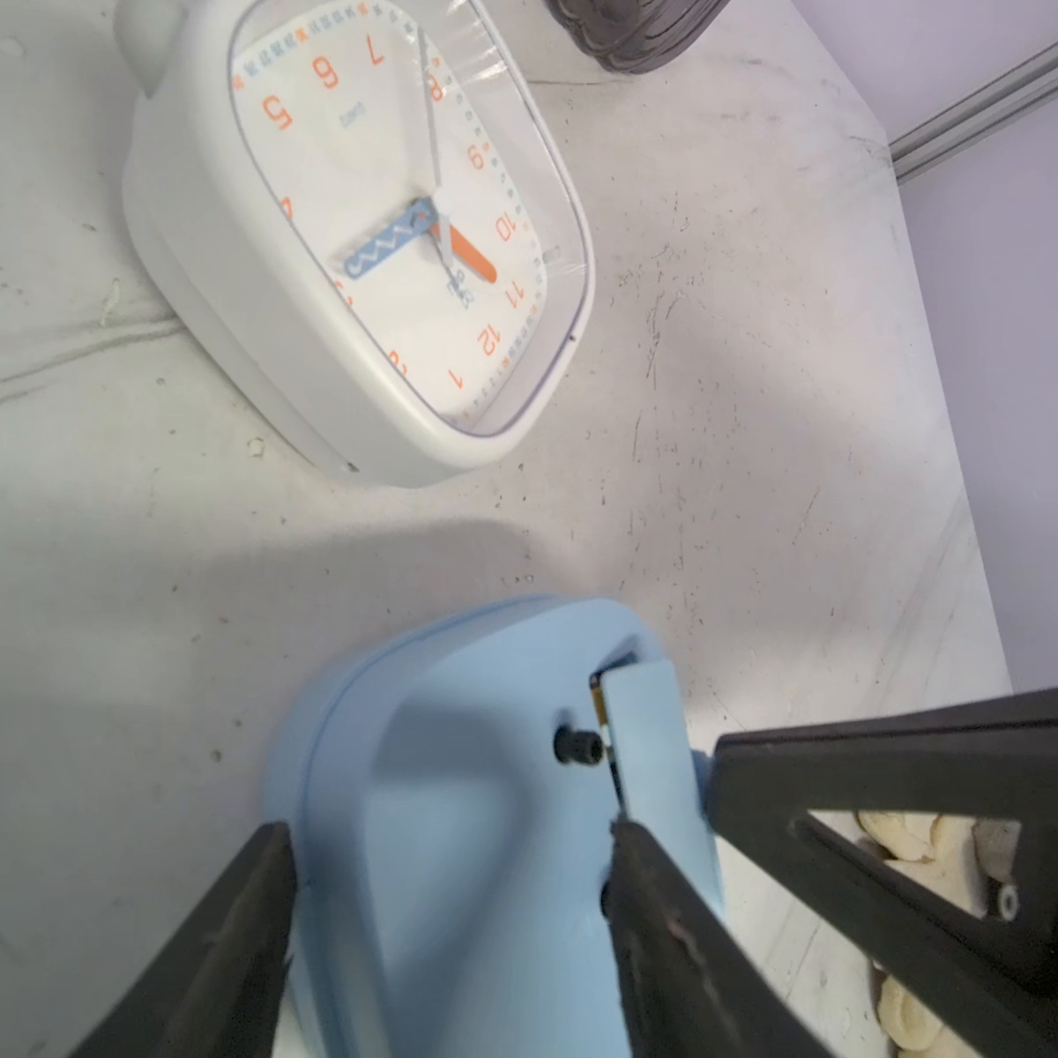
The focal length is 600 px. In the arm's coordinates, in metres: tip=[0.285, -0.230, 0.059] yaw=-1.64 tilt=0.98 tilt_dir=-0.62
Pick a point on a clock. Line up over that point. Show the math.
Clock: pixel (360, 230)
Going straight down, the gripper lands at: (455, 856)
Error right in the picture ≈ -0.024 m
Error up in the picture ≈ 0.104 m
Picture right, in the arm's axes = (cos(yaw), sin(yaw)) = (cos(-1.64), sin(-1.64)) = (-0.069, -0.998)
Picture up, in the arm's axes = (-sin(yaw), cos(yaw)) = (0.998, -0.069)
Move = error right × picture right + error up × picture up = -0.024 × (-0.069, -0.998) + 0.104 × (0.998, -0.069) = (0.105, 0.017) m
New position = tip + move = (0.285, -0.230) + (0.105, 0.017) = (0.390, -0.213) m
Length of the move = √(0.105² + 0.017²) = 0.106 m
Lined up to begin with (within 0.02 m)? 0.106 ≥ 0.02, so no
